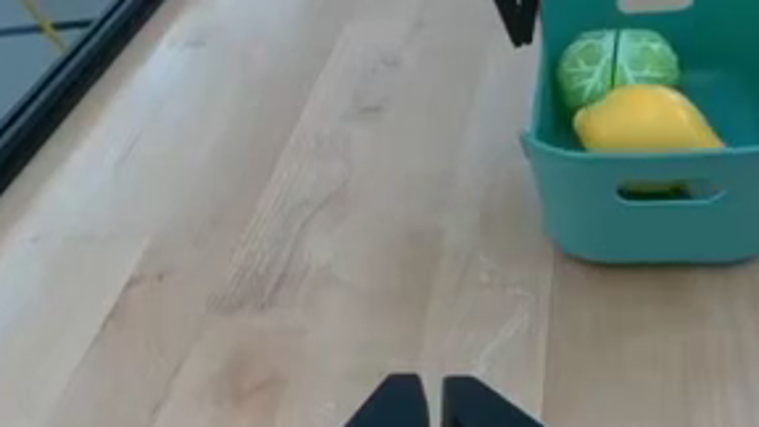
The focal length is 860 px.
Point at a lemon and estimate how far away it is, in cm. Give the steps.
Position in the image: (644, 119)
Endpoints: (575, 118), (702, 118)
Size in the image = 702 - 575 = 127 px
True size ≈ 4.9 cm
Depth = focal length * true size / size in the image = 860 * 4.9 / 127 = 33.2 cm
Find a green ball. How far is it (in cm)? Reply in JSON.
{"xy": [612, 56], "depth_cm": 37.5}
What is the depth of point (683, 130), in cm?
32.9
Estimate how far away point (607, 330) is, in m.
0.31
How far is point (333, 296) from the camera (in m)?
0.35
